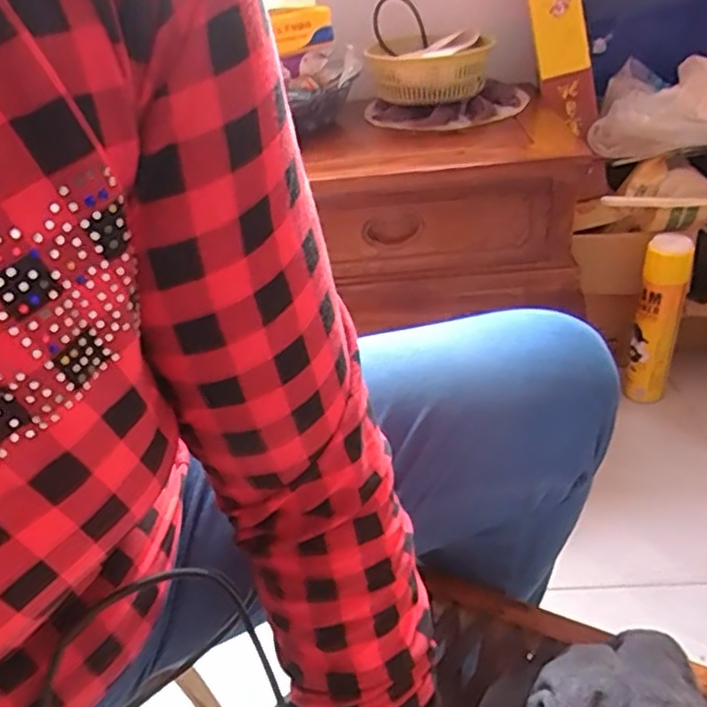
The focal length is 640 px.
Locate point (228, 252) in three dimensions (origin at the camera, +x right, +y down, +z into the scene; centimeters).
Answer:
(-4.2, -3.4, 21.9)

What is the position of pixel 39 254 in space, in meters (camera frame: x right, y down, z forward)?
(-0.087, -0.027, 0.179)

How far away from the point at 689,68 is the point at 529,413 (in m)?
0.877

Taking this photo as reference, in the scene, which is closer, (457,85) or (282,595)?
(282,595)

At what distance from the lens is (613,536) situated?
3.153 ft

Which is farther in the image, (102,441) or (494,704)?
(494,704)

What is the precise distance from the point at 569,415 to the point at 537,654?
176 mm

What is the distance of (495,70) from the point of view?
1257mm

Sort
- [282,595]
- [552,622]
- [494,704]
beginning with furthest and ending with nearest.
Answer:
[552,622], [494,704], [282,595]

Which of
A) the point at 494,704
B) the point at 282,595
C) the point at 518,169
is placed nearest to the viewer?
the point at 282,595

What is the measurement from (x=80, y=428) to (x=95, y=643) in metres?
0.184

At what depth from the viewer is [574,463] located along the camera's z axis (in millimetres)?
428

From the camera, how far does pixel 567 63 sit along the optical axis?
3.660ft

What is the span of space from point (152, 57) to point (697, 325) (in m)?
1.242

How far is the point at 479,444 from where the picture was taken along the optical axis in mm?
431

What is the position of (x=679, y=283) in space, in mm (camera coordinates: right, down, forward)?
(496, -106, 978)

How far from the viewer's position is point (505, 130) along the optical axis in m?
0.983

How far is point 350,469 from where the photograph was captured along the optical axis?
29.6cm

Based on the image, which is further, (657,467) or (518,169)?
(657,467)

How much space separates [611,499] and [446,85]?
715 millimetres

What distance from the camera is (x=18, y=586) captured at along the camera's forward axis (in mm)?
215

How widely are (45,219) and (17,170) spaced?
1.4 cm

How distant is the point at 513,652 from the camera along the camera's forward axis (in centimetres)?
46.3
